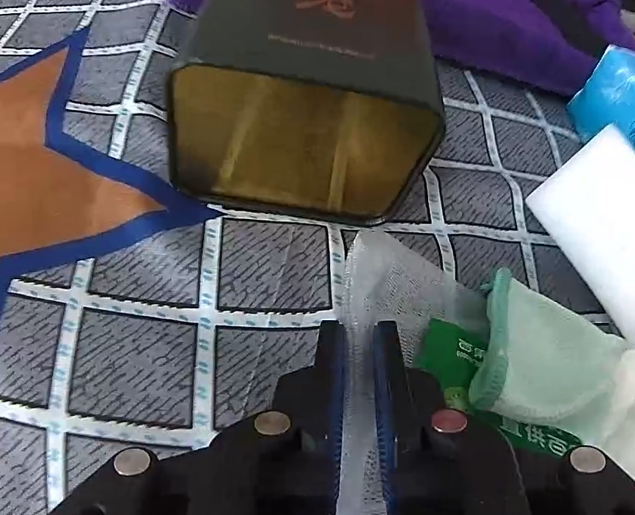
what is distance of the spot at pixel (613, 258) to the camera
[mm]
153
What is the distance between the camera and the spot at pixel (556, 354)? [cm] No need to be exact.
13
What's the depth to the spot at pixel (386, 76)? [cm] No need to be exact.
12
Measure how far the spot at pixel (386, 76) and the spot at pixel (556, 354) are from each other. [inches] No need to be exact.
4
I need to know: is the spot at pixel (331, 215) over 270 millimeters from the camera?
no
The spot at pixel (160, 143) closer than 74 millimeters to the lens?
no
